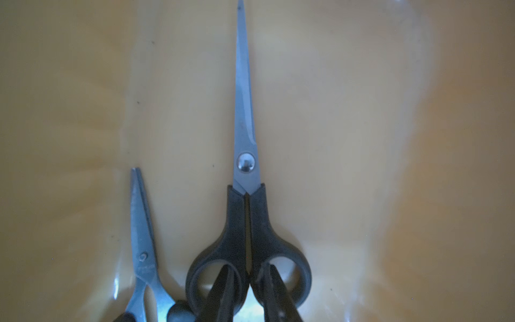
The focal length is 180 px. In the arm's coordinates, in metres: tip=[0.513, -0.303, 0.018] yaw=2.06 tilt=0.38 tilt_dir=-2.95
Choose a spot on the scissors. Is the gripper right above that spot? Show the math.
Scissors: pixel (245, 192)
Going straight down, the gripper lands at: (253, 266)
Gap right in the image ≈ -0.003 m
Gap up in the image ≈ 0.037 m
Image right, in the arm's axes = (cos(yaw), sin(yaw)) = (cos(2.06), sin(2.06)) = (-0.470, 0.883)
Image up, in the arm's axes = (-sin(yaw), cos(yaw)) = (-0.883, -0.470)
Move = gap right × image right + gap up × image up = -0.003 × (-0.470, 0.883) + 0.037 × (-0.883, -0.470) = (-0.031, -0.020) m
Target = tip + move = (0.513, -0.303) + (-0.031, -0.020) = (0.482, -0.323) m
Distance to move = √((-0.031)² + (-0.020)²) = 0.037 m
Lined up (within 0.02 m)? 0.037 ≥ 0.02, so no
